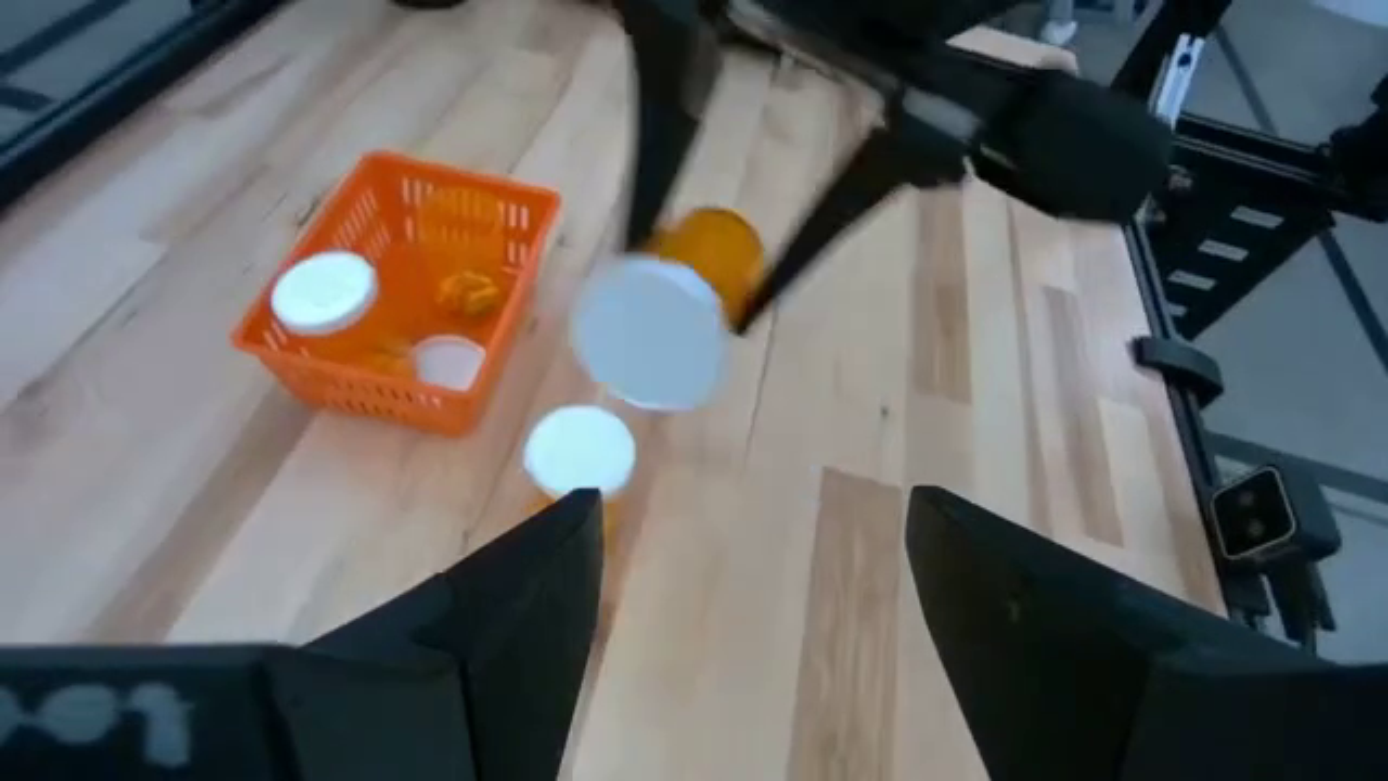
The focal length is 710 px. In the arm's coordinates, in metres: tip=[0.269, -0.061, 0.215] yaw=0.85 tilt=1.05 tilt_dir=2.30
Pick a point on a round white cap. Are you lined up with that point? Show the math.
Round white cap: pixel (647, 333)
Where the gripper would land if it went straight down: below the picture
Gap right in the picture ≈ -0.015 m
Gap up in the picture ≈ 0.084 m
Picture right, in the arm's axes = (cos(yaw), sin(yaw)) = (cos(0.85), sin(0.85)) = (0.660, 0.751)
Picture up, in the arm's axes = (-sin(yaw), cos(yaw)) = (-0.751, 0.660)
Move = gap right · picture right + gap up · picture up = -0.015 · (0.660, 0.751) + 0.084 · (-0.751, 0.660) = (-0.073, 0.044) m
Target = tip + move = (0.269, -0.061) + (-0.073, 0.044) = (0.196, -0.017) m
Distance to move = √((-0.073)² + 0.044²) = 0.085 m
Lined up (within 0.02 m)? 0.085 ≥ 0.02, so no
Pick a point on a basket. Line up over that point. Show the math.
Basket: pixel (413, 213)
Where the gripper would land if it went straight down: below the picture
Gap right in the picture ≈ -0.143 m
Gap up in the picture ≈ 0.291 m
Picture right, in the arm's axes = (cos(yaw), sin(yaw)) = (cos(0.85), sin(0.85)) = (0.660, 0.751)
Picture up, in the arm's axes = (-sin(yaw), cos(yaw)) = (-0.751, 0.660)
Move = gap right · picture right + gap up · picture up = -0.143 · (0.660, 0.751) + 0.291 · (-0.751, 0.660) = (-0.313, 0.085) m
Target = tip + move = (0.269, -0.061) + (-0.313, 0.085) = (-0.044, 0.024) m
Distance to move = √((-0.313)² + 0.085²) = 0.324 m
Lined up already (within 0.02 m)? 0.324 ≥ 0.02, so no
